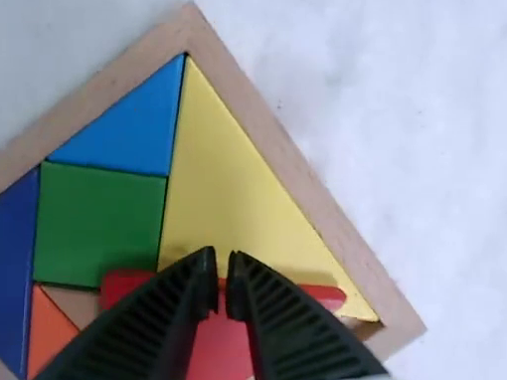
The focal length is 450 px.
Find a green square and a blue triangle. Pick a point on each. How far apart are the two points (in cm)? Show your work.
Green square: at (100, 217), depth ≈ 12.9 cm
Blue triangle: at (131, 138), depth ≈ 12.6 cm
Gap in the image plane ≈ 2.4 cm
Depth gap = 12.9 - 12.6 = 0.3 cm
Straight-line distance = √(gap in the image plane² + depth gap²) = √(2.4² + 0.3²) = 2.4 cm
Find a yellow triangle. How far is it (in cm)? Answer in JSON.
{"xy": [228, 203], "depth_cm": 13.0}
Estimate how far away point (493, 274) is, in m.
0.144
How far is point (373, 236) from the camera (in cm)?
14.1
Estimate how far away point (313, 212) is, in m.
0.134
